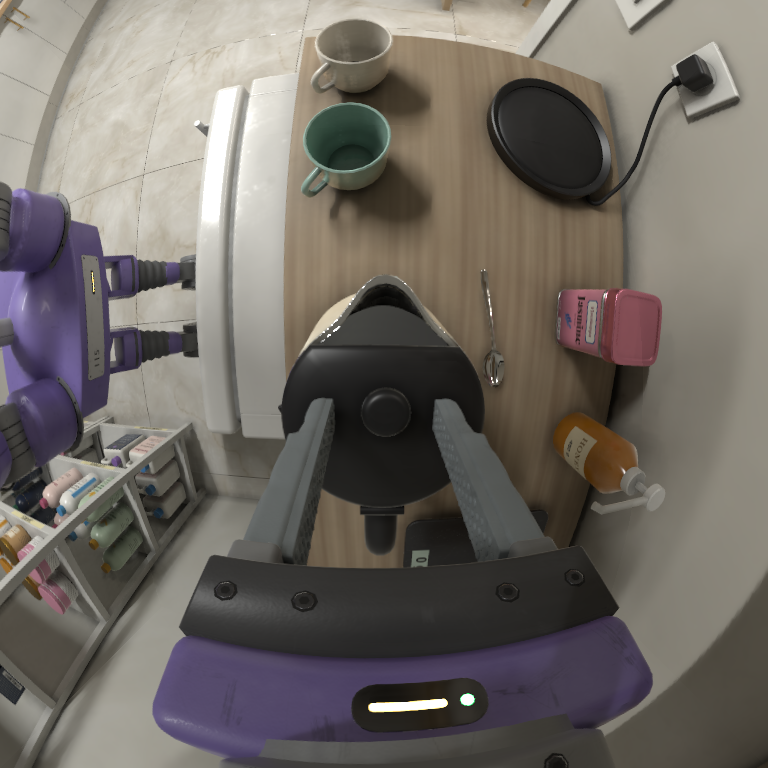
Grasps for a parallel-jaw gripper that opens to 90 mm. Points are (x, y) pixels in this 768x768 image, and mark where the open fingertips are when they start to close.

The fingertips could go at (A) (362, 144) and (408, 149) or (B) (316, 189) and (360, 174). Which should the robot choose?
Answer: A

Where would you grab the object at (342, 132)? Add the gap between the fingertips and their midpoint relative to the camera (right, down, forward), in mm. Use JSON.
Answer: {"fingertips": [[304, 163], [392, 162]], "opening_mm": 90, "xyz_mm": [-36, -225, 280]}

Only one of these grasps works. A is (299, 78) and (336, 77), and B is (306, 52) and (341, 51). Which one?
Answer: B

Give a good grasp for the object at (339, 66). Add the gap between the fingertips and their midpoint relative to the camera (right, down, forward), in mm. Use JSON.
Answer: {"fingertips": [[308, 83], [389, 76]], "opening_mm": 90, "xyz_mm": [-39, -337, 251]}

